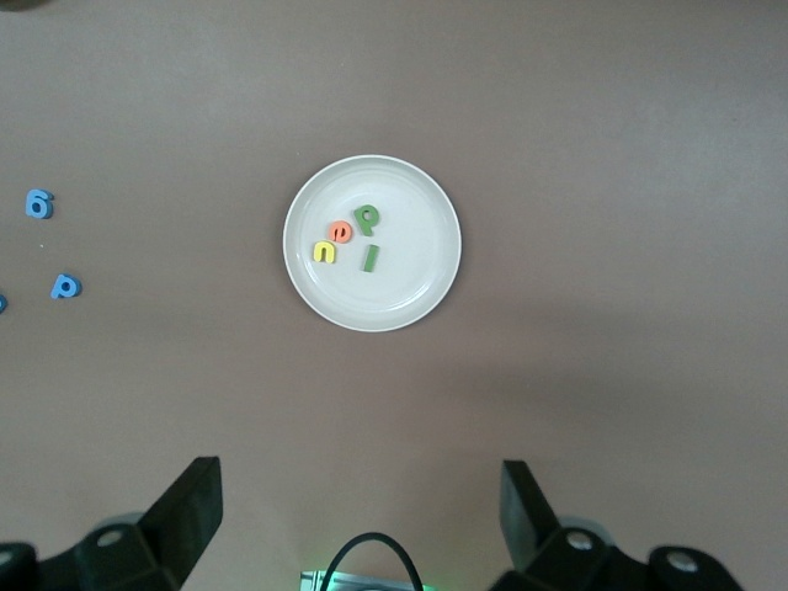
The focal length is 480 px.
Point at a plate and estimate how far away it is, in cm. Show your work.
Position in the image: (373, 243)
Opposite edges: (283, 243), (461, 243)
Size in pixels = 461 - 283 = 178 px
Real size ≈ 19.7 cm
Distance from the camera = focal length × real size / size in pixels = 480 × 19.7 / 178 = 53.1 cm
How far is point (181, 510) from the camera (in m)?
0.121
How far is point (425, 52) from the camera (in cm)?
50.3
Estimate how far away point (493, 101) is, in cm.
51.4
